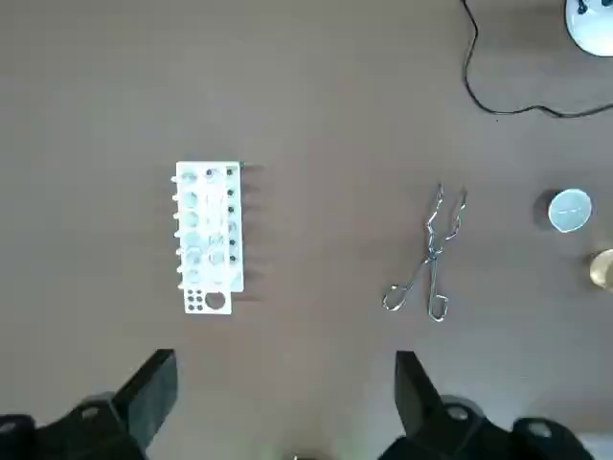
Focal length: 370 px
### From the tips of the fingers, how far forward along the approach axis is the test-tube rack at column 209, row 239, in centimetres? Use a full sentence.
The approach-axis offset between the TCP and the test-tube rack at column 209, row 239 is 37.7 cm.

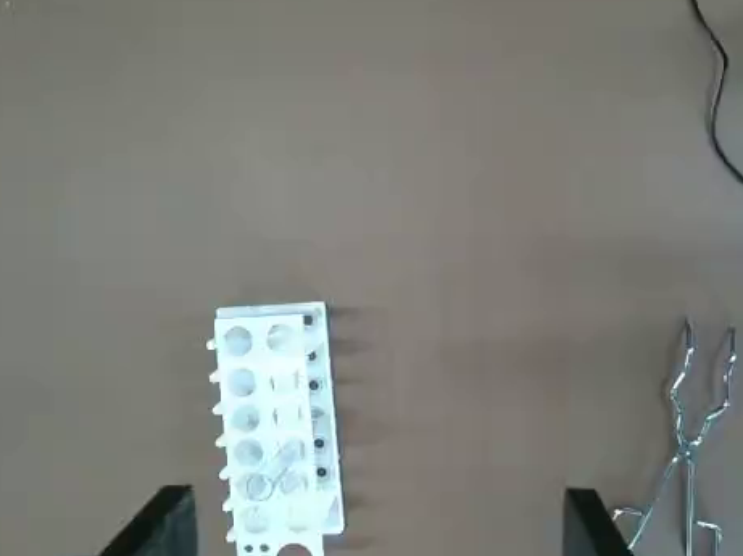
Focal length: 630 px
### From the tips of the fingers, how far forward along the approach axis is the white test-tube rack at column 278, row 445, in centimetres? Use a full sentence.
The approach-axis offset between the TCP and the white test-tube rack at column 278, row 445 is 32.4 cm.

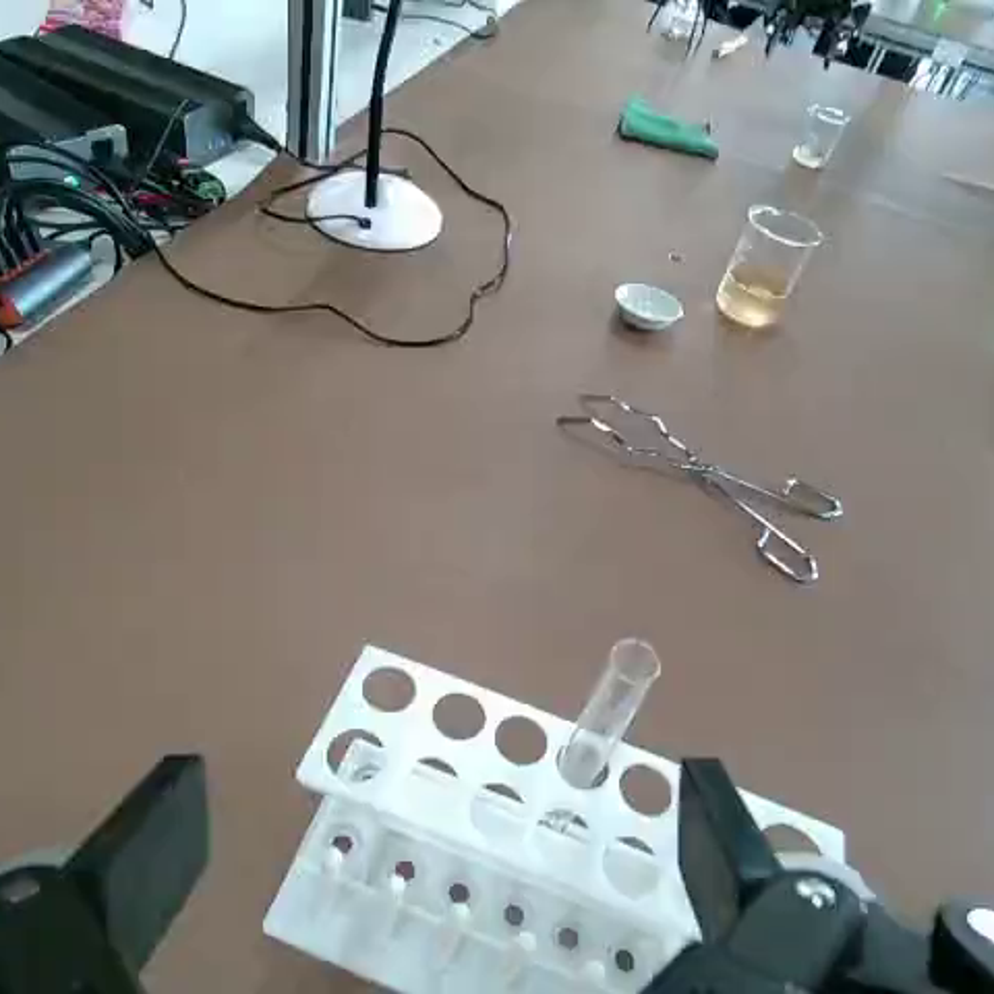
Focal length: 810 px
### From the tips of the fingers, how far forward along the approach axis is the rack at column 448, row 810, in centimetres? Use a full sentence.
The approach-axis offset between the TCP and the rack at column 448, row 810 is 14.9 cm.

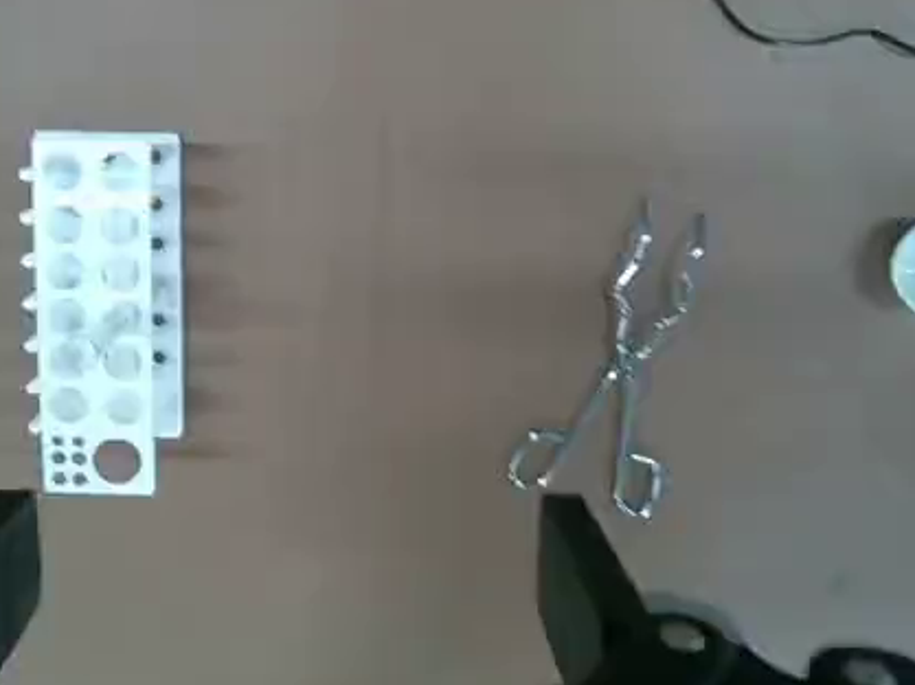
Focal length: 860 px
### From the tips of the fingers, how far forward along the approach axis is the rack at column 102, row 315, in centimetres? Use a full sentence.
The approach-axis offset between the TCP and the rack at column 102, row 315 is 35.5 cm.

